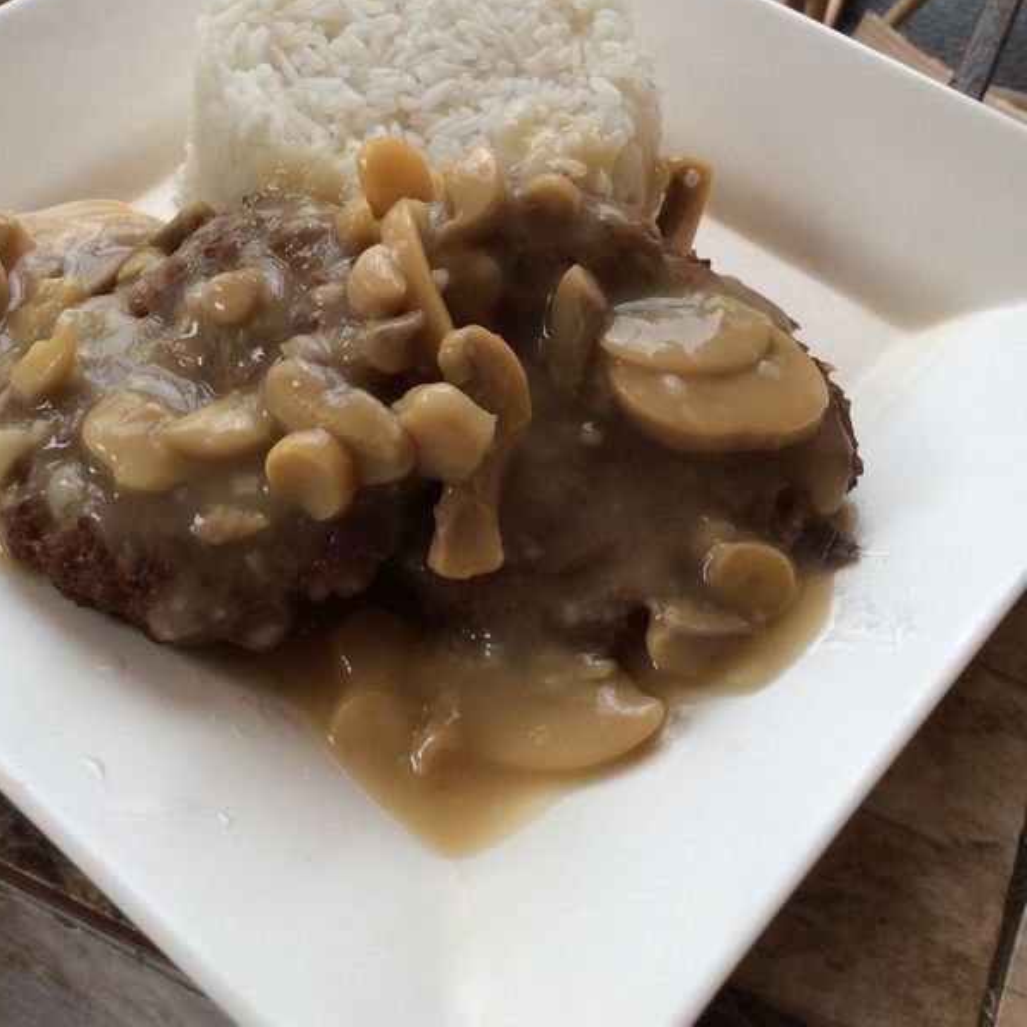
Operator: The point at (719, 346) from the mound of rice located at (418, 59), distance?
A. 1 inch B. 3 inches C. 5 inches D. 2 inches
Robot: C.
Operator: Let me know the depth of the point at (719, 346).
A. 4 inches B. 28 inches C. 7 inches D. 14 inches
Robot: D.
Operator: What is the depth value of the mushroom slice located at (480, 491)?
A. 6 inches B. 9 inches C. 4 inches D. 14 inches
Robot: D.
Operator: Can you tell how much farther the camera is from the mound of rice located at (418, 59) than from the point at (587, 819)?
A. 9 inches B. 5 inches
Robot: B.
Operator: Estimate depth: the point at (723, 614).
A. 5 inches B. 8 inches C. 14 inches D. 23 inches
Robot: C.
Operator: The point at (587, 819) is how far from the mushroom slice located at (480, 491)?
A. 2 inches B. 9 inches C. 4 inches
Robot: A.
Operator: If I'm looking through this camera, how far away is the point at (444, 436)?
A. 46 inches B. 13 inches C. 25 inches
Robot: B.
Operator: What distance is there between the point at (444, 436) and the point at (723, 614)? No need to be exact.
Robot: 2 inches
